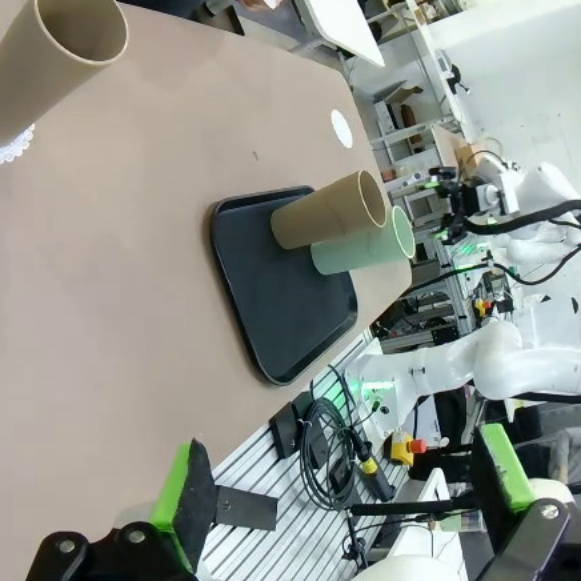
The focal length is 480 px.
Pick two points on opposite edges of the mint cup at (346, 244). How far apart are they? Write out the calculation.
Real size ≈ 17.3 cm
Edges: (311, 253), (411, 230)
Size in the image = √((411 − 311)² + (253 − 230)²) = 103 px
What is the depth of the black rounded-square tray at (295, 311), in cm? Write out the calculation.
Real size ≈ 26.4 cm
Edges: (256, 194), (314, 359)
Size in the image = √((314 − 256)² + (359 − 194)²) = 175 px
Depth = focal length × real size / size in the image = 480 × 26.4 / 175 = 72.4 cm
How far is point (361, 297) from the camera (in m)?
0.95
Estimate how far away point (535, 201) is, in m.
0.95
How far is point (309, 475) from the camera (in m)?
0.88
